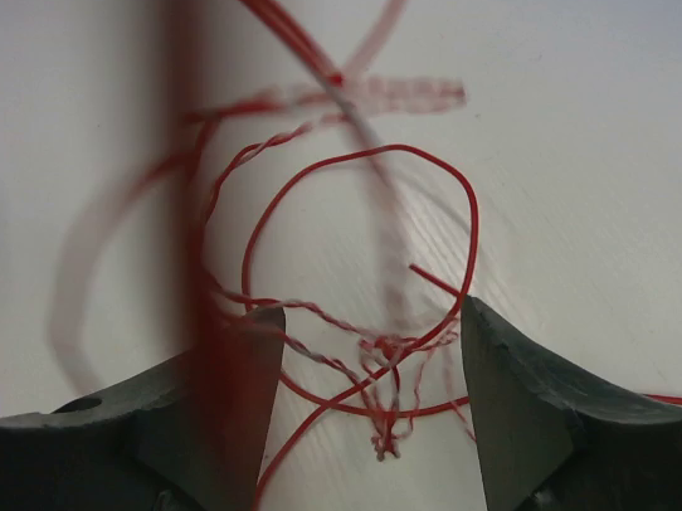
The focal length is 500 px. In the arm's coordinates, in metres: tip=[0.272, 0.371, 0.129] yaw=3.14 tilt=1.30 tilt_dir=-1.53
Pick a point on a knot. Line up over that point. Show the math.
Knot: at (384, 351)
Spot straight below the gripper: (414, 369)
Error right in the picture ≈ -0.014 m
Error up in the picture ≈ 0.009 m
Picture right, in the arm's axes = (cos(yaw), sin(yaw)) = (cos(3.14), sin(3.14)) = (-1.000, 0.002)
Picture up, in the arm's axes = (-sin(yaw), cos(yaw)) = (-0.002, -1.000)
Move = error right × picture right + error up × picture up = -0.014 × (-1.000, 0.002) + 0.009 × (-0.002, -1.000) = (0.014, -0.009) m
New position = tip + move = (0.272, 0.371) + (0.014, -0.009) = (0.286, 0.362) m
Length of the move = √(0.014² + (-0.009)²) = 0.017 m
Already lined up (within 0.02 m)? 0.017 < 0.02, so yes
